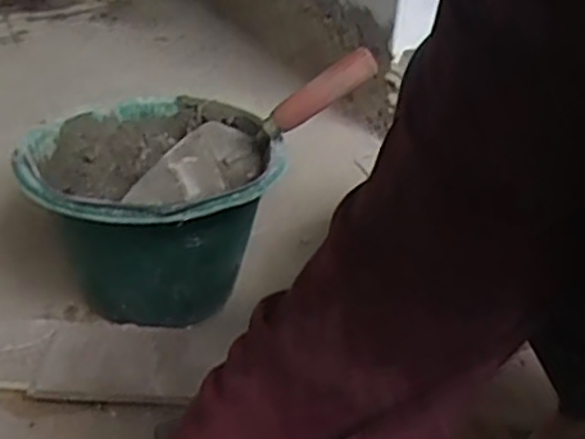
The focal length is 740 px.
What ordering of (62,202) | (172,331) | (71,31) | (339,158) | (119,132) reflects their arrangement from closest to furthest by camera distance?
1. (62,202)
2. (172,331)
3. (119,132)
4. (339,158)
5. (71,31)

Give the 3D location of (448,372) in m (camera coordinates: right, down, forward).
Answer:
(0.058, 0.058, 0.280)

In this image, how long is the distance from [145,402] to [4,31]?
1.178 m

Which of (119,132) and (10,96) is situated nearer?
(119,132)

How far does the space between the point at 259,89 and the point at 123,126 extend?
907mm

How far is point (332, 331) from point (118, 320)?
517 mm

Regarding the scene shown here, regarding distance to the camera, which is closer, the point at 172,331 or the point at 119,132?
the point at 172,331

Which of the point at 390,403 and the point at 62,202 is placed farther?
the point at 62,202

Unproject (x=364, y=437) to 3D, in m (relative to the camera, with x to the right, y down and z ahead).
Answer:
(0.027, 0.082, 0.279)

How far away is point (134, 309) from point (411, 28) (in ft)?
2.081

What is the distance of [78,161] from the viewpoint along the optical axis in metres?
0.802

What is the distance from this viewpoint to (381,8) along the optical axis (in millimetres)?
1161

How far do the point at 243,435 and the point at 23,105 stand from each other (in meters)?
1.221

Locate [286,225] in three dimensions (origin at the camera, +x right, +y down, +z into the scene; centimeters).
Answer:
(-0.7, 0.7, 91.2)

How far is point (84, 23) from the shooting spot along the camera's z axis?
1782 millimetres

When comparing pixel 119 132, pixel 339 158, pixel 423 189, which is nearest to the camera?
pixel 423 189

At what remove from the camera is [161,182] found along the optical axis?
0.773 meters

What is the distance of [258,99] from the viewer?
1.746 meters

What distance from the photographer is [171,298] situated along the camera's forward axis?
0.739 metres

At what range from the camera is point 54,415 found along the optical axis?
0.650m

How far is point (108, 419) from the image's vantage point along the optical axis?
0.648 meters

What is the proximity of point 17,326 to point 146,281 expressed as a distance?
0.149 meters

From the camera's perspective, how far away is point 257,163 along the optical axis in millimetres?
808
